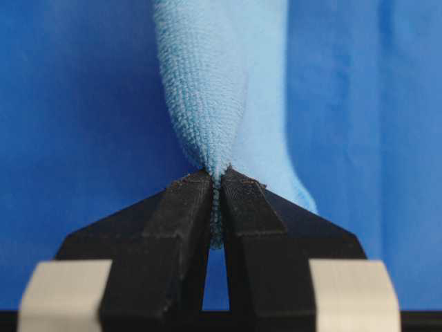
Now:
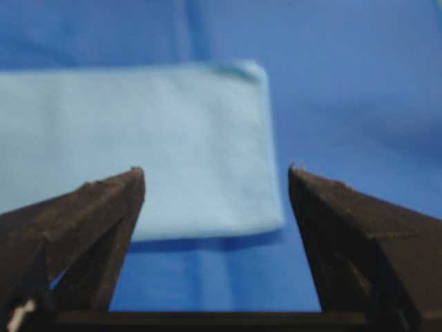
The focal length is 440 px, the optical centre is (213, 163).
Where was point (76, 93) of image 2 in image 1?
out of view
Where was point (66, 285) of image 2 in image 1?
on the gripper
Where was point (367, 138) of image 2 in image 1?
out of view
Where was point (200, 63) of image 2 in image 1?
out of view
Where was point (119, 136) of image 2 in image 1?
out of view
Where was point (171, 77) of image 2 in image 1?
out of view
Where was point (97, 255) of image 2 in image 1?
on the gripper
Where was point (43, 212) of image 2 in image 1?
on the gripper
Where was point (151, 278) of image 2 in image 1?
[302, 76]
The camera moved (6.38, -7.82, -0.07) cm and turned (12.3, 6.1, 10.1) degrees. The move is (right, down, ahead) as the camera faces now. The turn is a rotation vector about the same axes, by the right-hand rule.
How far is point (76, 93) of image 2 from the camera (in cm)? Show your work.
Same point in image 1: out of view, so can't triangulate
Depth ≈ 34.0 cm
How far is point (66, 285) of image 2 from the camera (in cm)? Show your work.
Same point in image 1: it moves with the camera, so can't triangulate
Depth ≈ 12.7 cm
